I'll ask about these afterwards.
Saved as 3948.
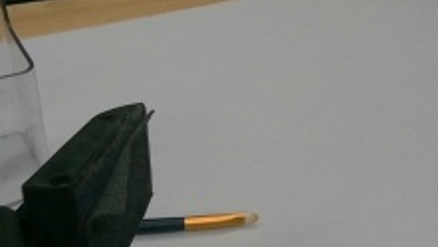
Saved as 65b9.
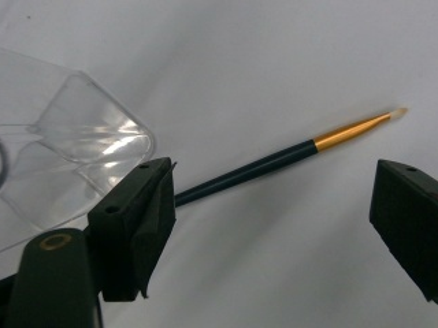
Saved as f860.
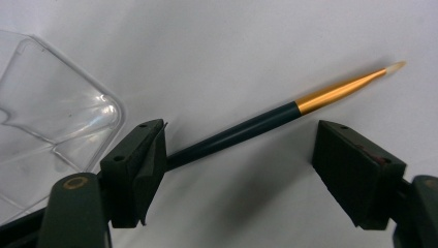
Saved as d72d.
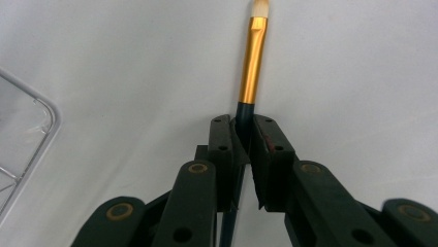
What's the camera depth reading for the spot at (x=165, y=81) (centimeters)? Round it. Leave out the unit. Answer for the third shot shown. 10
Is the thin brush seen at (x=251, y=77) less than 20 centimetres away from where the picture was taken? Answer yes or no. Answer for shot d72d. yes
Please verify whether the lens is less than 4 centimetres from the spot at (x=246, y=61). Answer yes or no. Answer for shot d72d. no
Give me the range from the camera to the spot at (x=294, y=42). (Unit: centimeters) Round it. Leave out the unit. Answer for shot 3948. 43
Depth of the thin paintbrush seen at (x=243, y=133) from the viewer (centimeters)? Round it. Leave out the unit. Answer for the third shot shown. 10
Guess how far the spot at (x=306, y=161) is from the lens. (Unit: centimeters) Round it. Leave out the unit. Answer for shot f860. 10
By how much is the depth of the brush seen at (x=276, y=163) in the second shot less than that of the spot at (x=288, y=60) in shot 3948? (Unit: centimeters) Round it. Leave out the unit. 26
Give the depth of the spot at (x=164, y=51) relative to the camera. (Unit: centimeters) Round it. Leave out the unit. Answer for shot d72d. 10
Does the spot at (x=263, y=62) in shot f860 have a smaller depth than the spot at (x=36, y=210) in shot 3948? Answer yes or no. no
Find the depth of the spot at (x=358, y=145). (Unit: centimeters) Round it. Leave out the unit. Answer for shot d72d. 11
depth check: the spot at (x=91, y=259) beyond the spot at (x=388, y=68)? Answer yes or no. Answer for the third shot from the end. no
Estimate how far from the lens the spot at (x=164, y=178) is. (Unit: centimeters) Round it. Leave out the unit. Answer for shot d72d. 11
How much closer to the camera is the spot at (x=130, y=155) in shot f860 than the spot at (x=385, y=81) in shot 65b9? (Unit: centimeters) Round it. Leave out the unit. 6
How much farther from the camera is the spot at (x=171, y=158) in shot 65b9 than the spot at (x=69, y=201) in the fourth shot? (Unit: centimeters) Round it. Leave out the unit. 4
